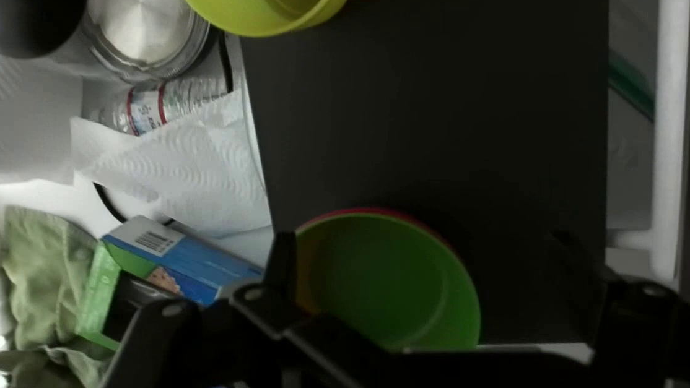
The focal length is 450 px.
**Question:** The spot at (x=378, y=234) — depth in m? Answer in JSON.
**Answer:** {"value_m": 0.284}

**Question:** The spot at (x=217, y=46): less than 0.2 meters from camera? Answer in JSON.
**Answer:** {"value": false}

**Question:** What's farther from the viewpoint: the spot at (x=462, y=160) or the spot at (x=574, y=286)? Answer in JSON.
**Answer:** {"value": "spot at (x=462, y=160)"}

**Question:** Camera distance of the spot at (x=616, y=45) in m? Answer in JSON.
**Answer:** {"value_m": 0.428}

**Question:** From the spot at (x=98, y=340), how far is the spot at (x=217, y=46) in m? Answer in JSON.
**Answer:** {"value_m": 0.346}

